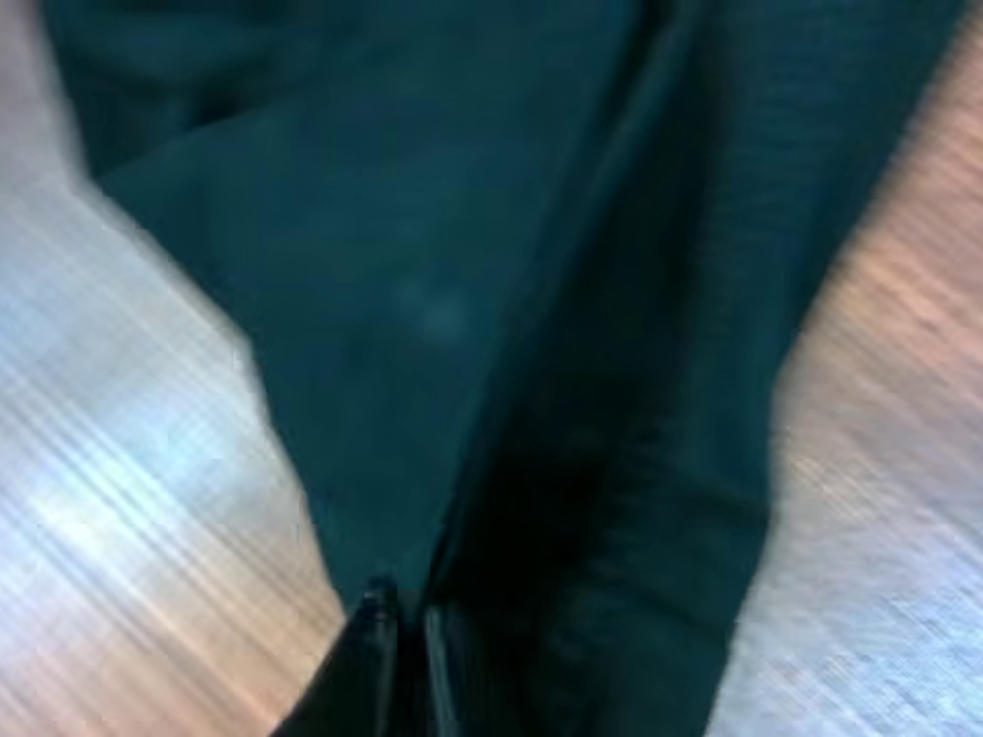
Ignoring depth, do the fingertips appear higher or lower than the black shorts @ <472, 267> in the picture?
The fingertips are lower in the picture.

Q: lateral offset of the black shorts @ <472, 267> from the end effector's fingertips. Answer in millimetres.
Approximately 10 mm to the right.

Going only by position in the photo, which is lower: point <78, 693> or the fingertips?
In the photo, point <78, 693> appears lower than the fingertips.

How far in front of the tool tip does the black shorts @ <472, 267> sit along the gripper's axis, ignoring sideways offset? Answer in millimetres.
Looks like 61 mm.

